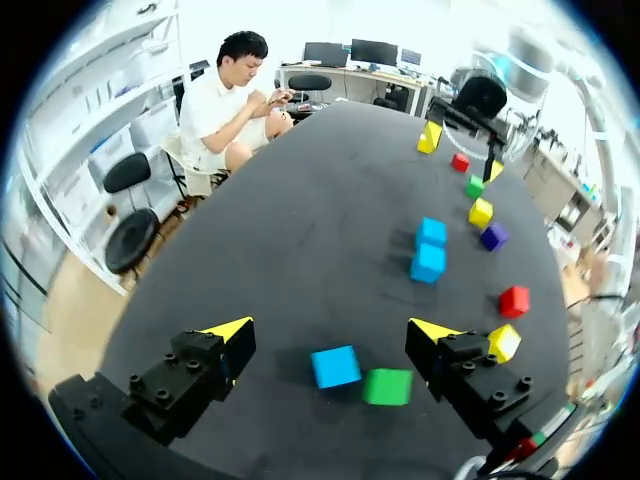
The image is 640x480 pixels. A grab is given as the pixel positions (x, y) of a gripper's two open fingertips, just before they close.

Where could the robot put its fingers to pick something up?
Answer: [[472, 233], [510, 250]]

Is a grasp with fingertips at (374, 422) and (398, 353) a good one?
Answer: Yes

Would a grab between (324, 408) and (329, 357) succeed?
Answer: No

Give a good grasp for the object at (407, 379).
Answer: [[379, 412], [386, 362]]

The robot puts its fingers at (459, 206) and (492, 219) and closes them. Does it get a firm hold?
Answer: Yes

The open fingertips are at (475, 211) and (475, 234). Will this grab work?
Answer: No

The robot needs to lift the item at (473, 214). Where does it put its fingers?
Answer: [[465, 209], [490, 224]]

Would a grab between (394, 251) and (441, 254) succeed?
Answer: No

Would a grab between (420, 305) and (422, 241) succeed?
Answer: No

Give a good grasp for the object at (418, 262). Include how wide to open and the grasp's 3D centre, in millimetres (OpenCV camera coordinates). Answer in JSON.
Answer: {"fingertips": [[403, 261], [443, 274]], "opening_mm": 53, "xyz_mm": [110, 27, 227]}

